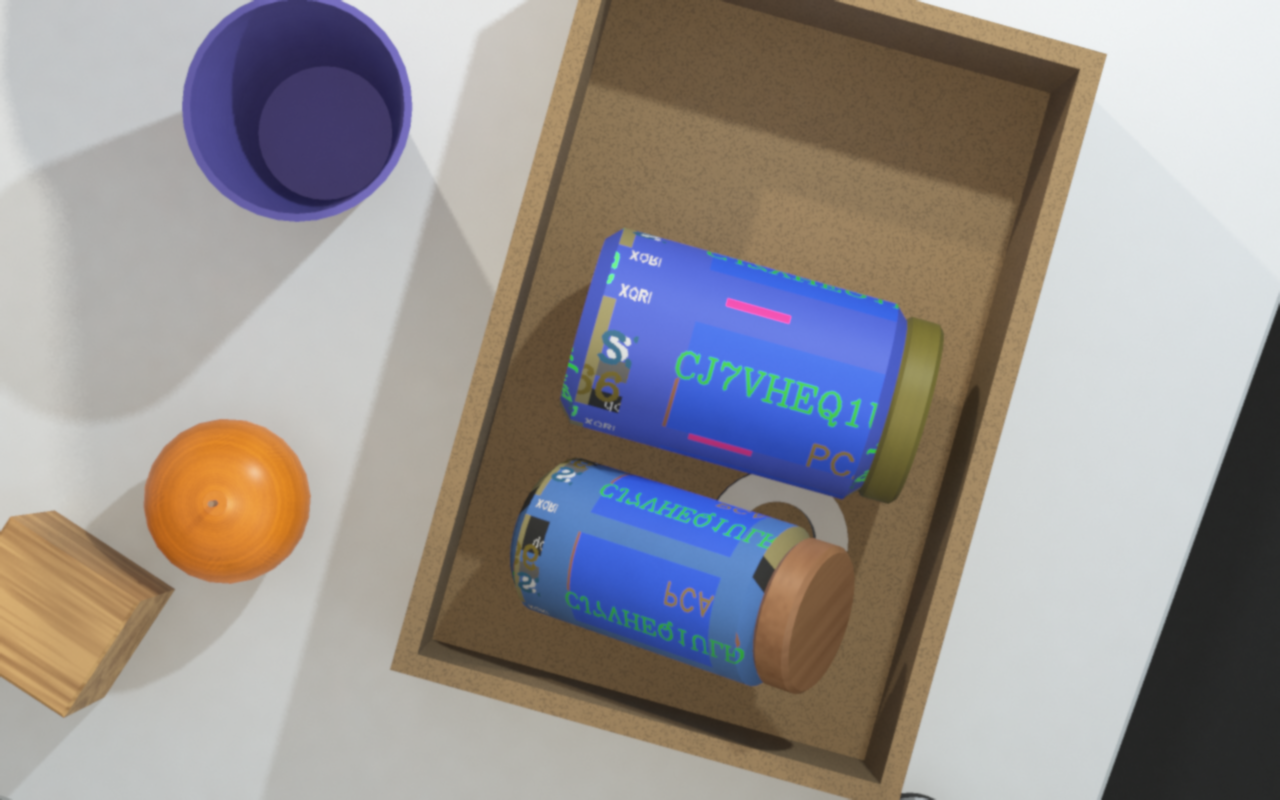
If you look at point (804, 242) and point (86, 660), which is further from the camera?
point (804, 242)

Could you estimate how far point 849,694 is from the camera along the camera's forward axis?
3.489ft

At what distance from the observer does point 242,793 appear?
1.066m

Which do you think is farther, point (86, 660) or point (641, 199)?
point (641, 199)

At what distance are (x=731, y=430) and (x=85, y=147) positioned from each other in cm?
29.6

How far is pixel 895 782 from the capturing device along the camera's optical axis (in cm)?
99.1

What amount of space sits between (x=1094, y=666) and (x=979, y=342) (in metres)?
0.141

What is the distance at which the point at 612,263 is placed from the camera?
0.993 meters

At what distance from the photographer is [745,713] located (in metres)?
1.063

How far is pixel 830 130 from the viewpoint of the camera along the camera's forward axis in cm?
106.6

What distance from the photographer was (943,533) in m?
1.013

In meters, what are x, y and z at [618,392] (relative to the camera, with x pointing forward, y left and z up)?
(0.993, 0.008, 0.003)

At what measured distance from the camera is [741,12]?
1066 mm

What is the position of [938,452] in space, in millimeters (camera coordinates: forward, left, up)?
(1064, -122, -21)

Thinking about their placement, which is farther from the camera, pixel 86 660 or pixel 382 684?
pixel 382 684

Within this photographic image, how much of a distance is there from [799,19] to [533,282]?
0.152m

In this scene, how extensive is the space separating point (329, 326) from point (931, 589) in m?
0.269
